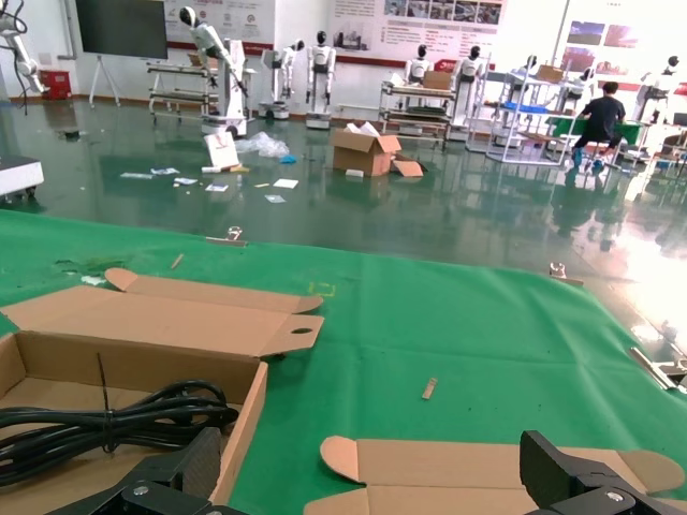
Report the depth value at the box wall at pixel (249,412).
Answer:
0.33 metres
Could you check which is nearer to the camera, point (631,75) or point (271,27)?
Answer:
point (631,75)
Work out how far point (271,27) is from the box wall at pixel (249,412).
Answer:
6.98 metres
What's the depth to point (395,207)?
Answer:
3.53 metres
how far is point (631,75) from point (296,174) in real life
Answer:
4.43 metres
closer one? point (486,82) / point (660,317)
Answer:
point (660,317)
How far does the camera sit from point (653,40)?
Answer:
5.02 metres
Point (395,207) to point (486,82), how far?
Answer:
3.51 metres
